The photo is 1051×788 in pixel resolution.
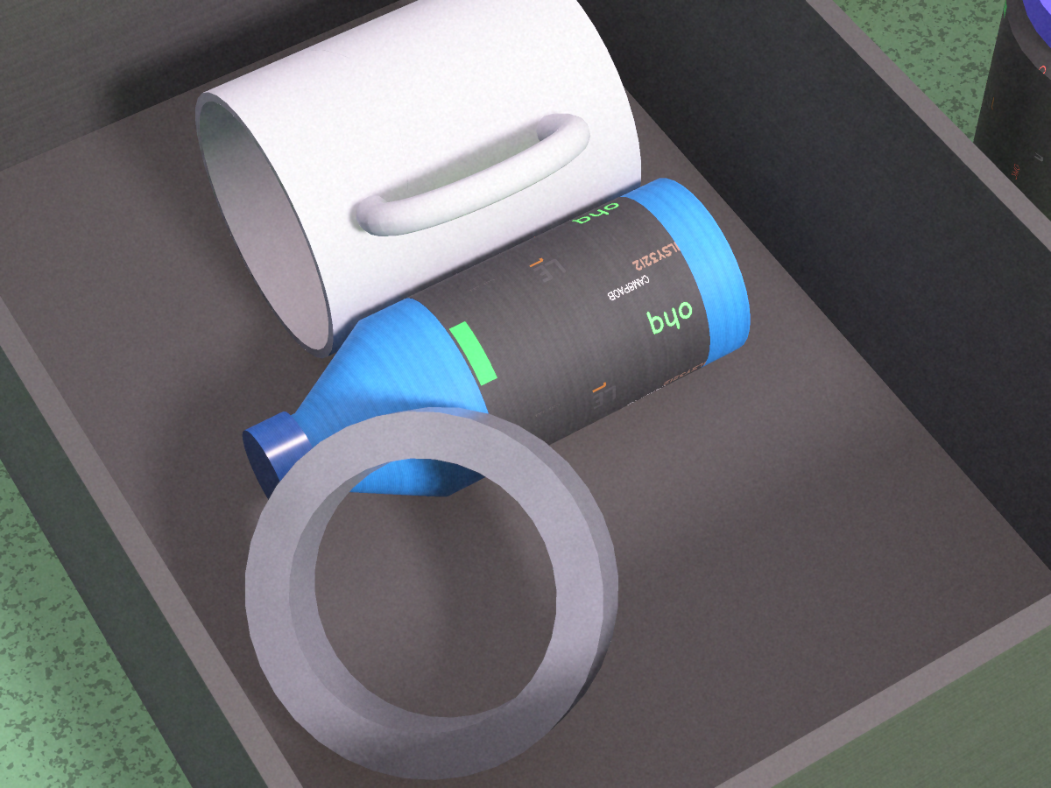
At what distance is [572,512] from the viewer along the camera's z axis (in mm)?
623

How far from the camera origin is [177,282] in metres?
0.76

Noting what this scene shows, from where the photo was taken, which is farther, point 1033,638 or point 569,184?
point 569,184

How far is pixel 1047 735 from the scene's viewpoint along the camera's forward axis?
0.61 m

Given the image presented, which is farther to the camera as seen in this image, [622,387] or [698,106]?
[698,106]

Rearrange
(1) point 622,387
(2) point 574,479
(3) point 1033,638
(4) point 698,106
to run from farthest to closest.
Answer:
1. (4) point 698,106
2. (1) point 622,387
3. (2) point 574,479
4. (3) point 1033,638

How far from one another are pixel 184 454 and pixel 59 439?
14.0 centimetres

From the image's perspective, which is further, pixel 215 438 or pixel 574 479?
pixel 215 438

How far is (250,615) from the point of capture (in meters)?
0.64

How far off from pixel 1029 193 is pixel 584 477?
172 millimetres

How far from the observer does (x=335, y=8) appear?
0.83 m

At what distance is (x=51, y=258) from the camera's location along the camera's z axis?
2.528 feet

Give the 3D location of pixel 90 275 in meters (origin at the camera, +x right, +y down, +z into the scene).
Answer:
(-0.145, -0.039, 0.766)

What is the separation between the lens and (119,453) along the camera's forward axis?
2.375 feet

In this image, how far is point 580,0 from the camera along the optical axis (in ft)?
2.68

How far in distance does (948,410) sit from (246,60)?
0.931 feet

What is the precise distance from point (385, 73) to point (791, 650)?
211 millimetres

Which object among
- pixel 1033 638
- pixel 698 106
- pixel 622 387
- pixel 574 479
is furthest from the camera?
pixel 698 106

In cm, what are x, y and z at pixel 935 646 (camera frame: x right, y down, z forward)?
(12.1, 7.5, 68.2)

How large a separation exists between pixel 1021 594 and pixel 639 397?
5.11 inches

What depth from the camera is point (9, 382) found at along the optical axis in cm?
61.9

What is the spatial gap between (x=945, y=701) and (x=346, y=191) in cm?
24.2

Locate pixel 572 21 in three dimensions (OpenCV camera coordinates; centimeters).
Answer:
(1.4, -11.5, 71.0)
